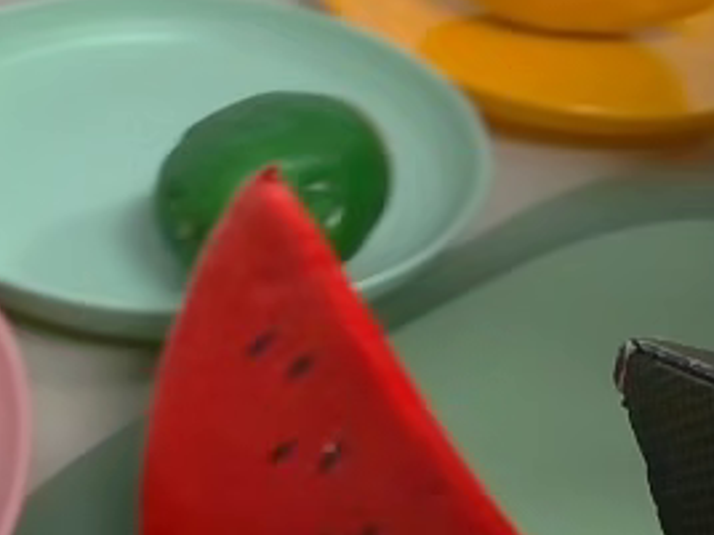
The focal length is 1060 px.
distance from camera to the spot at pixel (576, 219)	34.5 cm.
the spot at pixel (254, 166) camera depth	27.2 cm.
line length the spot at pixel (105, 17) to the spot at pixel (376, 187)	16.6 cm.
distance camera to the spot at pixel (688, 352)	10.1 cm.
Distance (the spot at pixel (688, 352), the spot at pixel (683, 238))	25.0 cm.
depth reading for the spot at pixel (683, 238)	34.1 cm.
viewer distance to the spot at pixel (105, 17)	40.0 cm.
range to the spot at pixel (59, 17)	38.8 cm.
